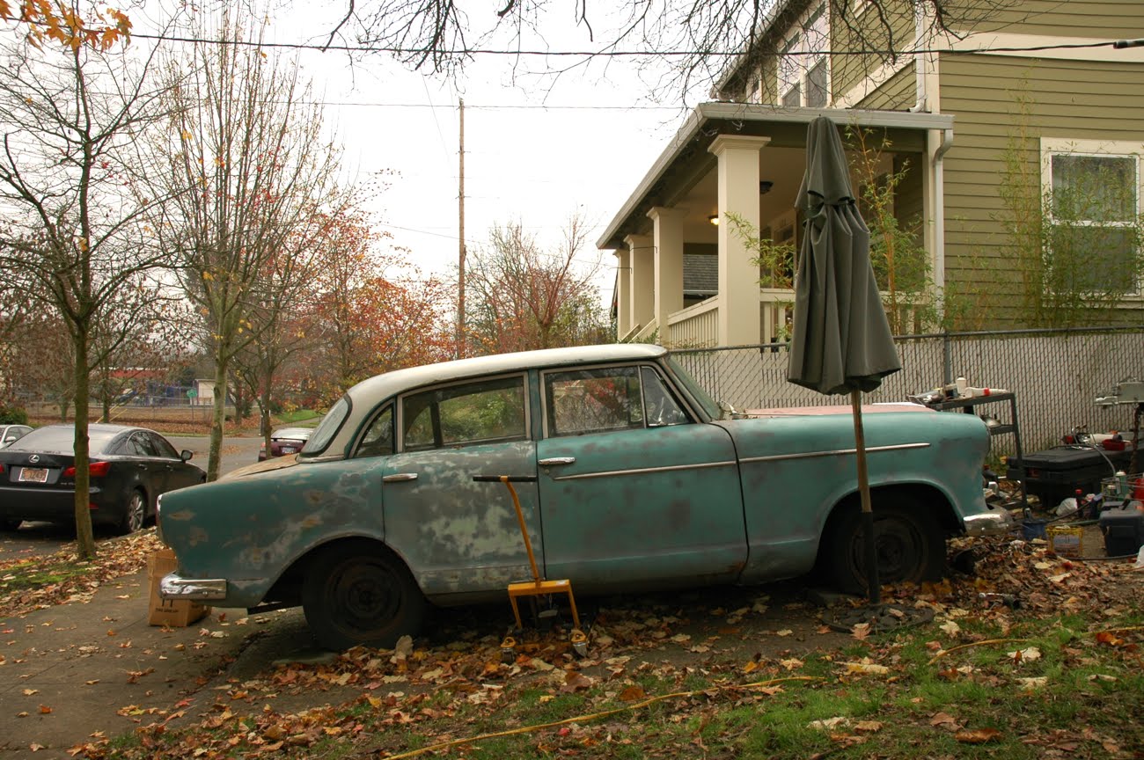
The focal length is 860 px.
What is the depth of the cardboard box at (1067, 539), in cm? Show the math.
Edge pixels: (1048, 539), (1082, 539)
Actual size ≈ 24.4 cm
Apparent size = 1082 − 1048 = 34 px
Depth = focal length × actual size / apparent size = 860 × 24.4 / 34 = 617.2 cm
